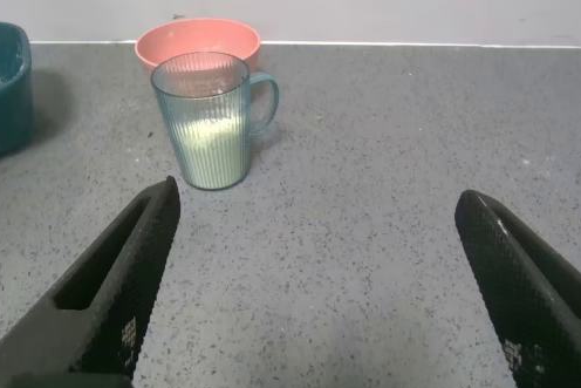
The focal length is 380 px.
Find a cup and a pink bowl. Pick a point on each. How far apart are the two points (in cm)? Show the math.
Cup: at (203, 81), depth: about 36.9 cm
Pink bowl: at (188, 35), depth: about 50.1 cm
Difference in the image plane: about 11.9 cm
Depth difference = 50.1 - 36.9 = 13.2 cm
Distance = sqrt(difference in the image plane^2 + depth difference^2) = sqrt(11.9^2 + 13.2^2) = 17.8 cm
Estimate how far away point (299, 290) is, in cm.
30.8
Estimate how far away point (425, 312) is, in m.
0.29
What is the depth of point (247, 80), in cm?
32.6
